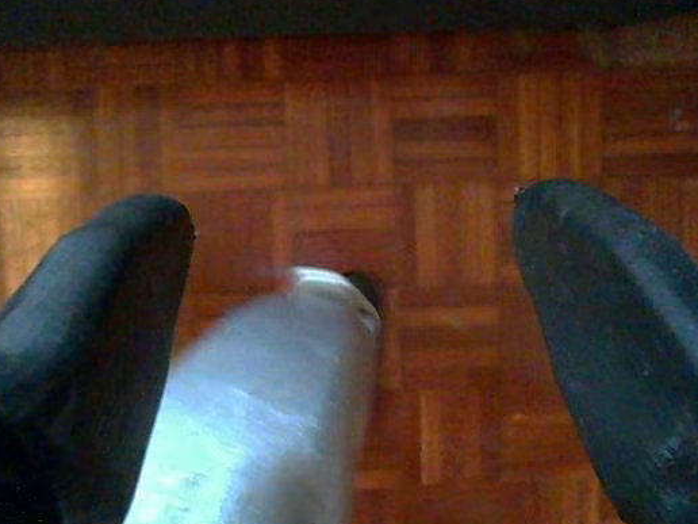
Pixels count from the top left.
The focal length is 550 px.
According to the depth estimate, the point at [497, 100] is 24.6 inches from the camera.
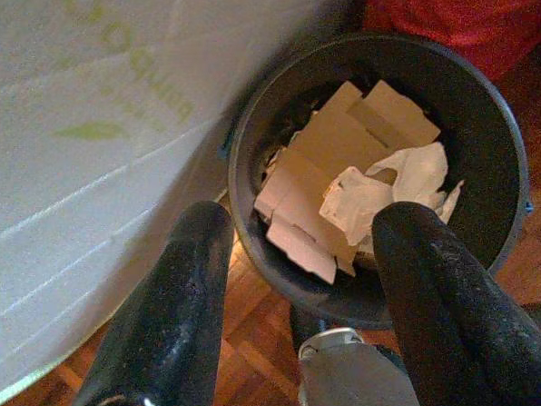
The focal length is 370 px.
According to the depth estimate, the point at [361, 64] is 16.9 inches from the camera.
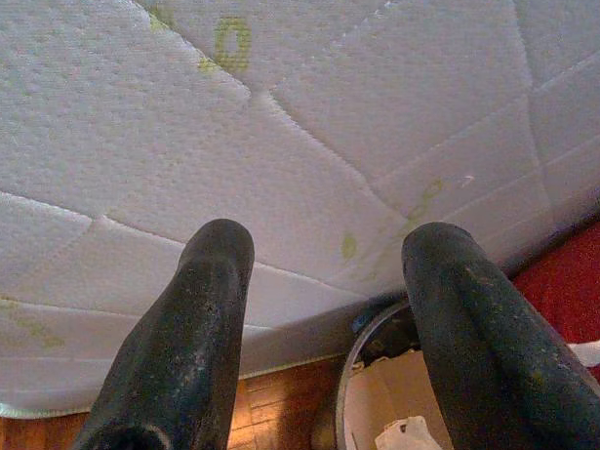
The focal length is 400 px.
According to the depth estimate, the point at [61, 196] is 6.5 inches from the camera.
